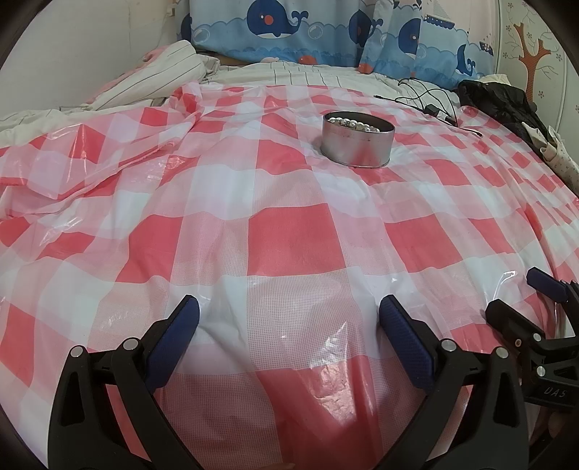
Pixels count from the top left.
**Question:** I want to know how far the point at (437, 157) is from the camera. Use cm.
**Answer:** 25.8

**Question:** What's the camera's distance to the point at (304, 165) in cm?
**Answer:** 21.9

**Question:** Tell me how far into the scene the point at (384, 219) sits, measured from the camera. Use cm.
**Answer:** 17.8

